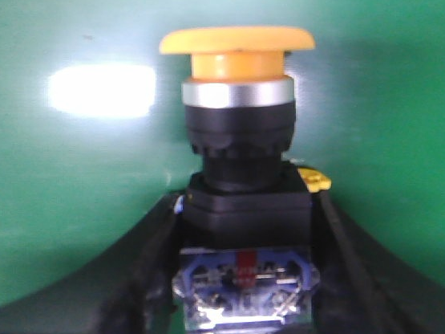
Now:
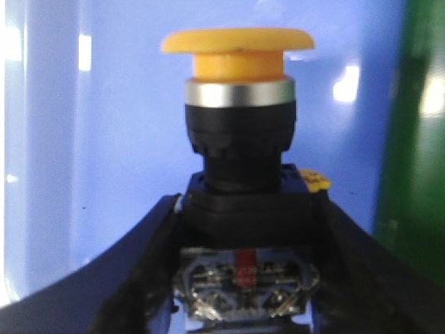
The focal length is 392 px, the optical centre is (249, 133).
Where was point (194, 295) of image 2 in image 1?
moved
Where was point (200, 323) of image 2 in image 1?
moved
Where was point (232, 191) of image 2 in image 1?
moved
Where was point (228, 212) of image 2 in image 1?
moved
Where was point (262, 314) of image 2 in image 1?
moved
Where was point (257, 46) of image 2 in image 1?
moved
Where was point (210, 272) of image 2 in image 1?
moved
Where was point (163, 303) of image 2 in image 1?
on the gripper
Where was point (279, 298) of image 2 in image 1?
moved
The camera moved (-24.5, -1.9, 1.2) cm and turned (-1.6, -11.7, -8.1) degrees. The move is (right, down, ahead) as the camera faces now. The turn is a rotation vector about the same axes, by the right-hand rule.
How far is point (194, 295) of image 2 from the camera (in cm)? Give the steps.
Same point in image 1: it moved, so can't triangulate
Depth by eye ≈ 10.4 cm
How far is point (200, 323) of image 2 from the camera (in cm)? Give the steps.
Same point in image 1: it moved, so can't triangulate
Depth by eye ≈ 10.8 cm
